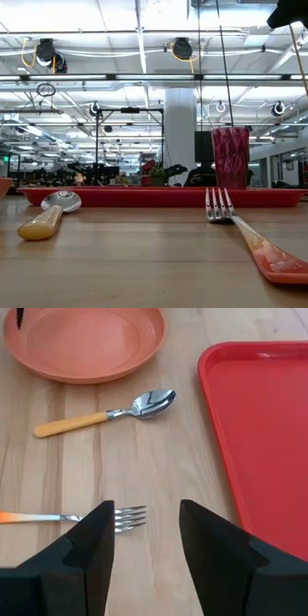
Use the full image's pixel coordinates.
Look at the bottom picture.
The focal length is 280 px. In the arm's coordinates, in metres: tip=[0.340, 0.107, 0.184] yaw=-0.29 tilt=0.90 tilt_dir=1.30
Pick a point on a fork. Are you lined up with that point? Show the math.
Fork: at (50, 518)
Where the gripper would land if it went straight down: (135, 580)
Offset right in the image: about -0.089 m
Offset up in the image: about 0.062 m
Image right, in the arm's axes = (cos(yaw), sin(yaw)) = (cos(-0.29), sin(-0.29)) = (0.958, -0.286)
Image up, in the arm's axes = (-sin(yaw), cos(yaw)) = (0.286, 0.958)
Move = offset right * image right + offset up * image up = -0.089 * (0.958, -0.286) + 0.062 * (0.286, 0.958) = (-0.068, 0.085) m
Target = tip + move = (0.340, 0.107) + (-0.068, 0.085) = (0.272, 0.192) m
Length of the move = sqrt((-0.068)^2 + 0.085^2) = 0.109 m
Lined up (within 0.02 m)? 0.109 >= 0.02, so no
